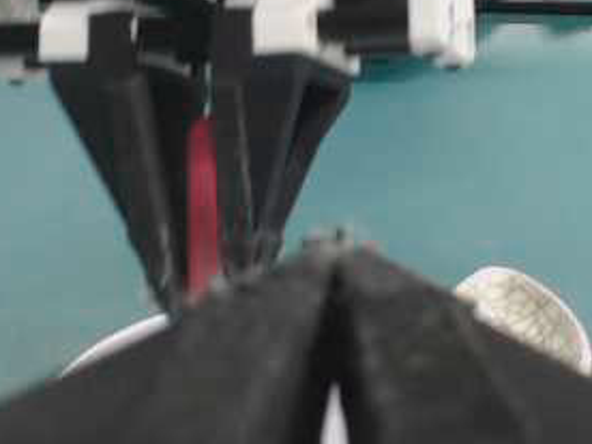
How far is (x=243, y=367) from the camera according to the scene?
0.082 m

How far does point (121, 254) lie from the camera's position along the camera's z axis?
1.993 ft

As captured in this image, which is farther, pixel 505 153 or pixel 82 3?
pixel 505 153

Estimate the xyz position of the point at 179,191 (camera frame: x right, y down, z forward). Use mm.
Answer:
(-28, -7, 326)

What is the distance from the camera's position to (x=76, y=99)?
0.314 meters

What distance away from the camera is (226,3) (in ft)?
1.021

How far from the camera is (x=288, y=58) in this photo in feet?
1.008

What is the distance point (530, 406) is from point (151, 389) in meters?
0.021

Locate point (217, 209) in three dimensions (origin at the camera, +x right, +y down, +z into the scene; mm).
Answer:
(-18, -3, 320)

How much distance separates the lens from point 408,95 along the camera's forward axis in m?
0.715

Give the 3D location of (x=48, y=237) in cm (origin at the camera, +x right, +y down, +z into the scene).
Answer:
(-11.1, 0.7, 61.5)

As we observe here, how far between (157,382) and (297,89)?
0.237 metres

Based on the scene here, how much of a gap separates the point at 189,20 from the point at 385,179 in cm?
34.3

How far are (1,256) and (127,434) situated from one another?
54.6cm

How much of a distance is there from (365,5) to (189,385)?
0.802 feet

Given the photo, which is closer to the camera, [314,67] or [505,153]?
[314,67]

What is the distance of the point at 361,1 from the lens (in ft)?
1.034

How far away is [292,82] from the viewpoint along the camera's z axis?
0.310 metres

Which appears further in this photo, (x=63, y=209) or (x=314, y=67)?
(x=63, y=209)

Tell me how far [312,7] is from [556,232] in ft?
1.107

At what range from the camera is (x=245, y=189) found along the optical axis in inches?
12.45
